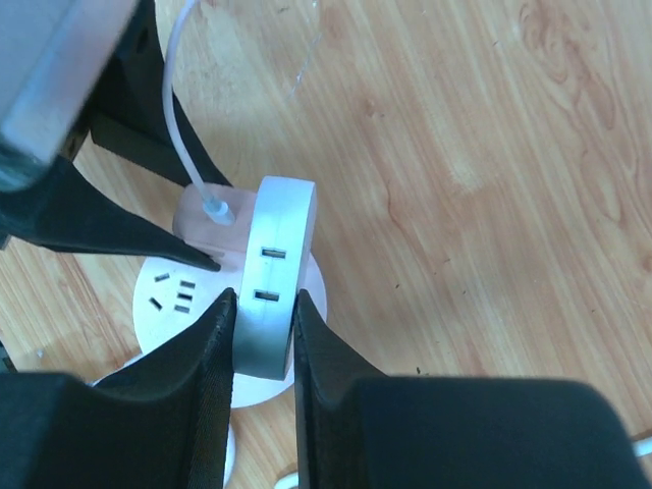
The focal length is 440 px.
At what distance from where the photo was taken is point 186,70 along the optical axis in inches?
9.37

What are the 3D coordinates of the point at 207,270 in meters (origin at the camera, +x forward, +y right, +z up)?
(0.194, -0.054, -0.012)

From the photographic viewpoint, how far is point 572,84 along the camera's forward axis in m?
0.253

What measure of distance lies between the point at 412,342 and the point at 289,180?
167mm

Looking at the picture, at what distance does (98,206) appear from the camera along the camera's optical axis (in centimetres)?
12.8

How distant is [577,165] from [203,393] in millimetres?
258

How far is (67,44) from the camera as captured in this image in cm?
5.8

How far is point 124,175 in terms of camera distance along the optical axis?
24.3 centimetres

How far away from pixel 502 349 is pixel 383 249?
9.3 centimetres

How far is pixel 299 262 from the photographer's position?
0.415 feet

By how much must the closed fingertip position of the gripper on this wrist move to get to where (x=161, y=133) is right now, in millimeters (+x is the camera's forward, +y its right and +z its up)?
(2, -37, 58)

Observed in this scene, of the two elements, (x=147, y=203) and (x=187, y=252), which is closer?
(x=187, y=252)

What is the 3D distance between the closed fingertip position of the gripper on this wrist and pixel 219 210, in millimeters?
45

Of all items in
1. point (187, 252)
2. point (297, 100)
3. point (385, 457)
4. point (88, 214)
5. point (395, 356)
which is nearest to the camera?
point (385, 457)

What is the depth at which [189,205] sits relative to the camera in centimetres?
17.7

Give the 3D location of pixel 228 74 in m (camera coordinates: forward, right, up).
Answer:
(0.240, -0.055, 0.095)

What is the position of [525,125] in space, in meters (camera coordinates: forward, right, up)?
(0.254, 0.110, 0.066)

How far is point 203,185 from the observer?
0.163m

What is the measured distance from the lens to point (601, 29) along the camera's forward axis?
25.0 centimetres

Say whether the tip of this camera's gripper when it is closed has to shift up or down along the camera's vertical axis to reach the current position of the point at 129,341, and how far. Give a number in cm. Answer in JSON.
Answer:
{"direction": "down", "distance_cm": 4.0}

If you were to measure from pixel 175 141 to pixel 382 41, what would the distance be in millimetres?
148

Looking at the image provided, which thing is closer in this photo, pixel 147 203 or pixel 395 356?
pixel 147 203

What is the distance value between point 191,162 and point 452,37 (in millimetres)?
171

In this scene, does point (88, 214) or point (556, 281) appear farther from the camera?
point (556, 281)

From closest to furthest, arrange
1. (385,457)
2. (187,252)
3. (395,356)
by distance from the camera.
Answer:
(385,457) → (187,252) → (395,356)

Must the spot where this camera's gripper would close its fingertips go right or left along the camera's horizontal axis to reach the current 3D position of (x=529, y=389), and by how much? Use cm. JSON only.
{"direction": "right", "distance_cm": 3.6}

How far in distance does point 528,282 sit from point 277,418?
0.168m
